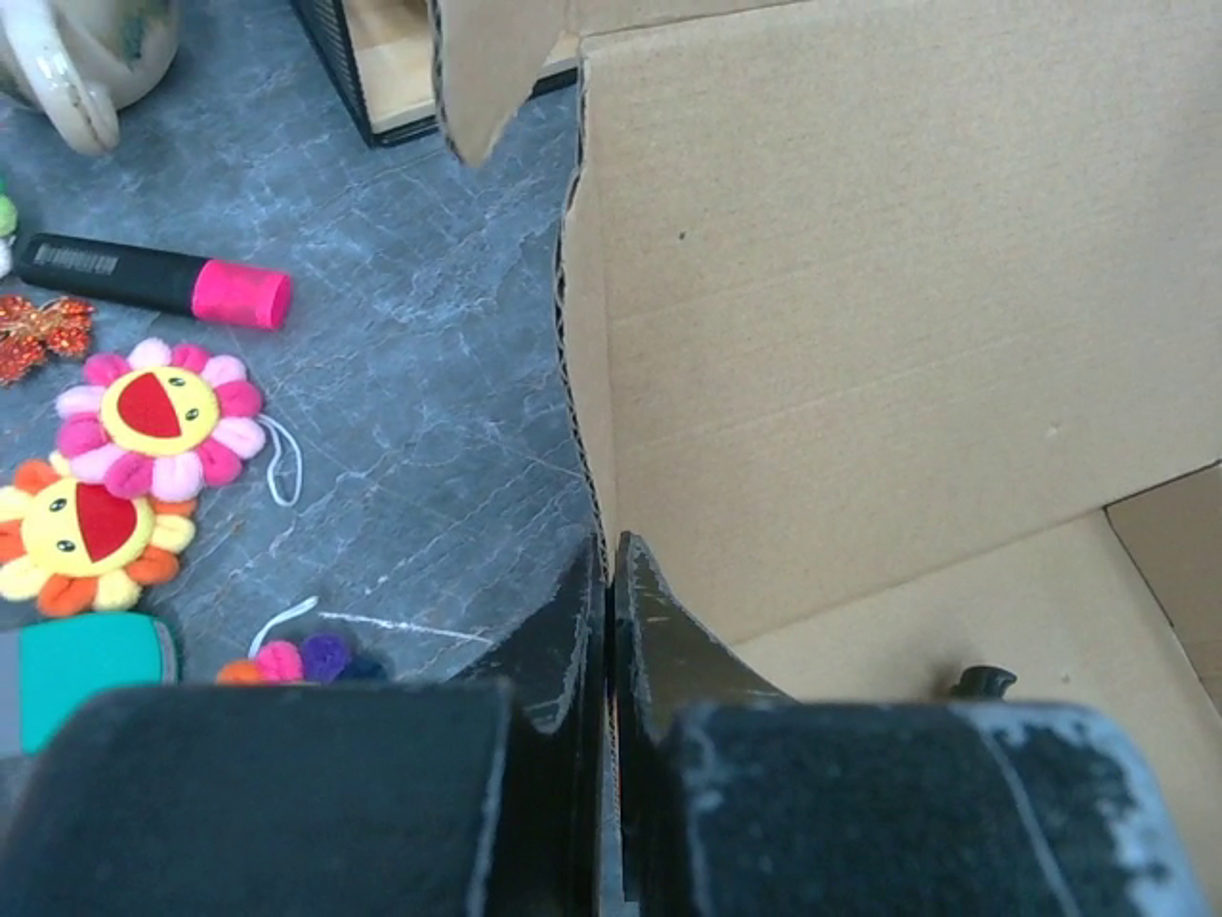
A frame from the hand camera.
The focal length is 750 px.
please estimate depth for the pink marker located at (167, 281)
In cm, please.
Answer: 30.6 cm.
Given the beige mug located at (79, 58) and the box located at (888, 262), return the one farther from the camera.
Answer: The beige mug.
longest dimension the pink marker located at (167, 281)
In cm, please.
Answer: 10.8 cm.
width of the pink marker located at (167, 281) in cm?
Answer: 2.4 cm.
Distance between the pink marker located at (167, 281) and the beige mug located at (79, 58) please
In cm, please.
Answer: 8.8 cm.
